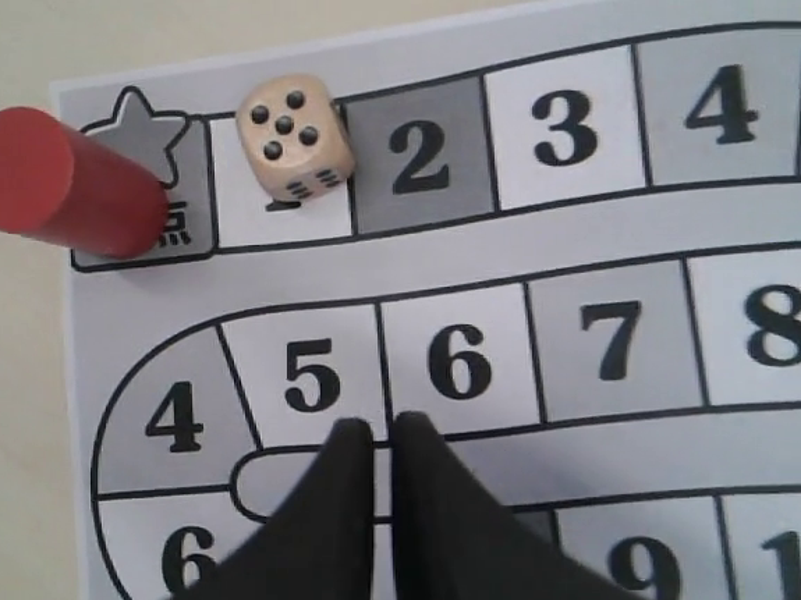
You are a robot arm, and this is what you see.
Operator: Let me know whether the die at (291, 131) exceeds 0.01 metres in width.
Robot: yes
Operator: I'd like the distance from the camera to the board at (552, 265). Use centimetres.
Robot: 21.3 centimetres
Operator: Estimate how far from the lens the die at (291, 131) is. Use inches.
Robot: 7.9 inches
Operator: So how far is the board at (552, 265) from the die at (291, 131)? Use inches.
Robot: 3.5 inches
